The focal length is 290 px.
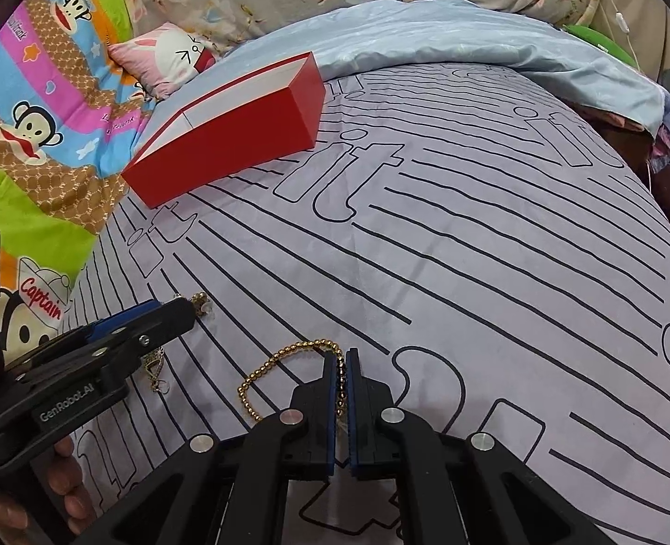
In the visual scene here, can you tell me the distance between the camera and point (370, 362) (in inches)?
5.12

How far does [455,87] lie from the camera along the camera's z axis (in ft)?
0.88

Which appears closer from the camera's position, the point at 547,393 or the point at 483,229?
the point at 547,393

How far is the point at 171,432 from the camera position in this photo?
0.13 metres

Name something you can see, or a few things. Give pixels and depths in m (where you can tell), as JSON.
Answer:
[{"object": "gold bead bracelet", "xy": [264, 370]}, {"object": "bed", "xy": [480, 255], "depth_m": 0.142}]

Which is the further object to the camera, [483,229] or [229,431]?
[483,229]

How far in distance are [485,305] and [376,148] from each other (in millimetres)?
158

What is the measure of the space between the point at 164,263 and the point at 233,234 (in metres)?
0.08

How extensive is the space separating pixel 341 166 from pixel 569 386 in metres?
0.21

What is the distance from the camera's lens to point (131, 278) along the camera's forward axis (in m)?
0.24

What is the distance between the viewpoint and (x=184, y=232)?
24.0 centimetres

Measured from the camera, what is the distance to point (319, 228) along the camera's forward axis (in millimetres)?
189

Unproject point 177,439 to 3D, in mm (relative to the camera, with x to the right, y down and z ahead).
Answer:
(-94, 97, 131)

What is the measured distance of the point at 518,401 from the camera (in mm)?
97

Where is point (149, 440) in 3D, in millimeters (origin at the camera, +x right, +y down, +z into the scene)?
(-122, 105, 134)

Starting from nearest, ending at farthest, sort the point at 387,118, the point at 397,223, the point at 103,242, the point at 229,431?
the point at 229,431 → the point at 397,223 → the point at 387,118 → the point at 103,242

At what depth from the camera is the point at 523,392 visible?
98 millimetres

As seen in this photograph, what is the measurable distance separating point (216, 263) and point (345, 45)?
1.450 ft
